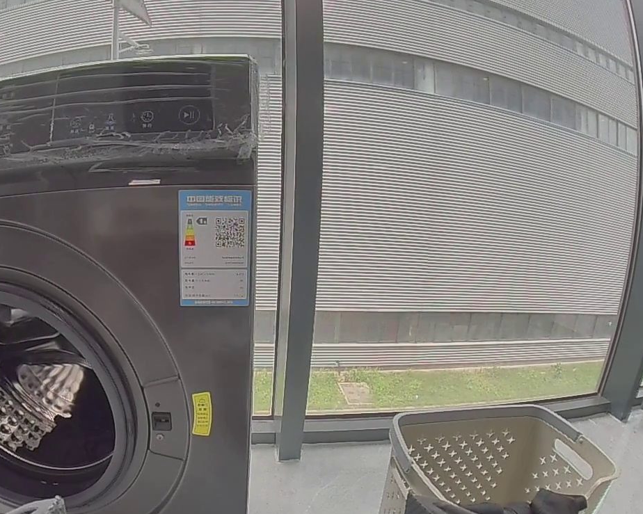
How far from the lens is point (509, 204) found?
1.162 m

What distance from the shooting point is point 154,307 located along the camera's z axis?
318 mm

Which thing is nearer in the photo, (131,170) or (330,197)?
(131,170)

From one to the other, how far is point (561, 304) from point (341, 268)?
0.899 m

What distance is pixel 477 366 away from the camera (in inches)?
48.71

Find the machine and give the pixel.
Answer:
(76, 343)

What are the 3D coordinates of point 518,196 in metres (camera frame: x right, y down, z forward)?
(0.643, -0.208, 1.167)

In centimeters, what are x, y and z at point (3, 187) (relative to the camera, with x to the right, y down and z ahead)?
(-29.4, -8.1, 26.0)

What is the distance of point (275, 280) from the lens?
998 mm

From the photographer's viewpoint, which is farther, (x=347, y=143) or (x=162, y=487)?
(x=347, y=143)

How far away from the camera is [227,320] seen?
0.337m

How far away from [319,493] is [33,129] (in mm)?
961

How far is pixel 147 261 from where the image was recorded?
0.311m

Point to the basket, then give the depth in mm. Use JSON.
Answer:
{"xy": [493, 454], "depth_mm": 686}

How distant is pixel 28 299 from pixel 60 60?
88.9cm

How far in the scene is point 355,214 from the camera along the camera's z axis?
1.037 metres

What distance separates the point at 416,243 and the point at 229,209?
0.851 meters

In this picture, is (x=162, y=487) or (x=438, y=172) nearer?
(x=162, y=487)

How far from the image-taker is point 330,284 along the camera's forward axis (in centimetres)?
105.3
